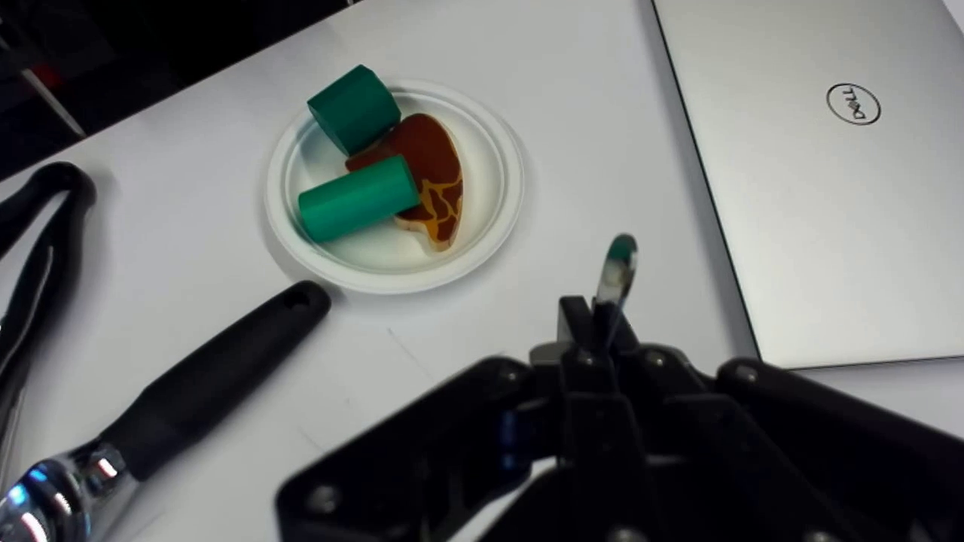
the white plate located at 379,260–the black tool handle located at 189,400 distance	11.8 cm
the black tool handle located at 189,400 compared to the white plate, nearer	the black tool handle
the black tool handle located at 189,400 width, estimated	3.3 cm
